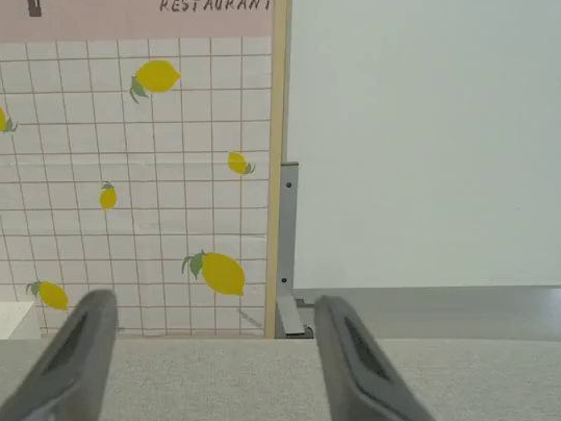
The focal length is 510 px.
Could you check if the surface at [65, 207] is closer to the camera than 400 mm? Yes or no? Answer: no
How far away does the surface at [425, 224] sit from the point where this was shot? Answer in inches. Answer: About 45.2 in.
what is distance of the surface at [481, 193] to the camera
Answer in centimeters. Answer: Close to 113.8 cm.
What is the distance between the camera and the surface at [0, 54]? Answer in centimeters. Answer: Depth: 80.5 cm.
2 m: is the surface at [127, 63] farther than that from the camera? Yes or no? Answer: no
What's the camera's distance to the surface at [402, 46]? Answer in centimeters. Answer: 103.0 cm or so.
